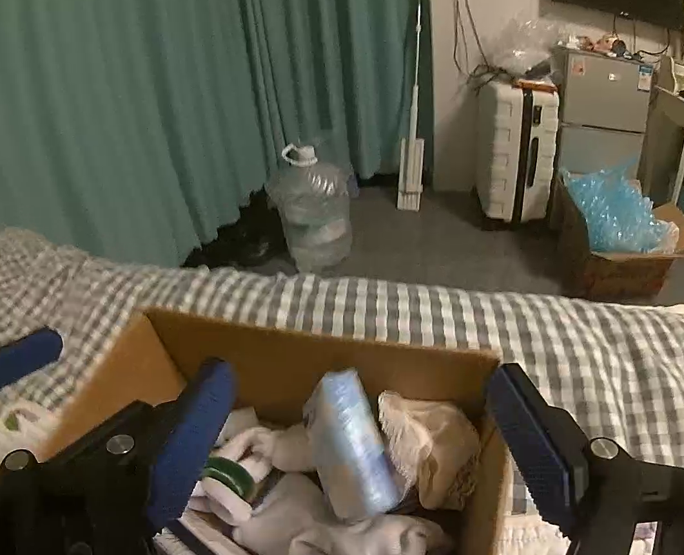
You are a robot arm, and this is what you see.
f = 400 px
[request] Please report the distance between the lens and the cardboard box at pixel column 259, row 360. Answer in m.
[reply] approx. 0.217 metres
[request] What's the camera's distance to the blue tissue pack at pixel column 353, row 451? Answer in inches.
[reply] approx. 6.7 inches
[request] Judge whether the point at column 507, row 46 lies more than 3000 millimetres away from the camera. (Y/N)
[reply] N
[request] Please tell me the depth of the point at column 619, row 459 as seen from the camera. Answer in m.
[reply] approx. 0.064 metres
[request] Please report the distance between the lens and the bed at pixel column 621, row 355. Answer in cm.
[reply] approx. 26.8 centimetres
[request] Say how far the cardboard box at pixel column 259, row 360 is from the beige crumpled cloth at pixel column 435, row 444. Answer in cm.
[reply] approx. 10.5 centimetres
